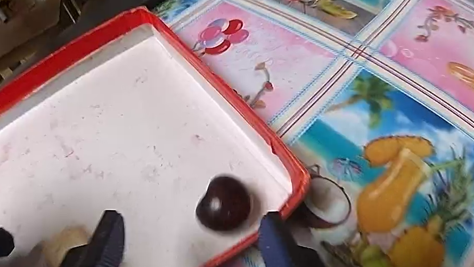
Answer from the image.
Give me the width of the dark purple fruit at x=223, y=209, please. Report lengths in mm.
24mm

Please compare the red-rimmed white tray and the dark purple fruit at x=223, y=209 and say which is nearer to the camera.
the dark purple fruit

